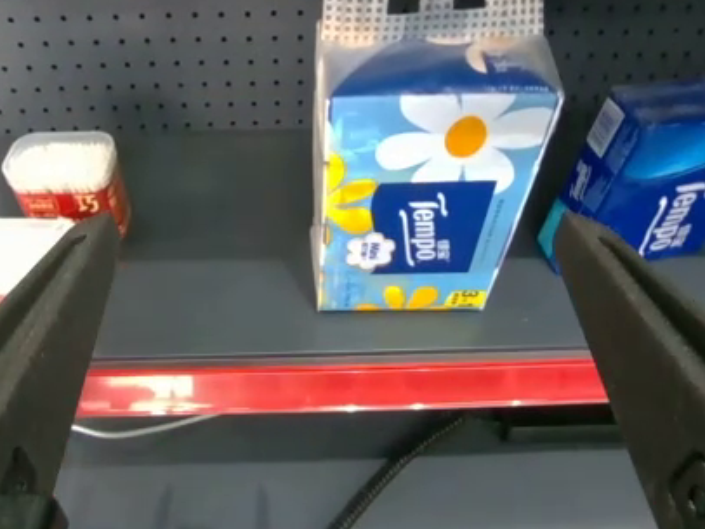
1. Which of these two is further from the camera: the blue pack at pixel (686, 139), the blue tissue box at pixel (436, 111)? Answer in JSON.
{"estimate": "blue pack"}
2. 100 millimeters wide hole, the blue tissue box at pixel (436, 111) pass or not
Answer in JSON.
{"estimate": false}
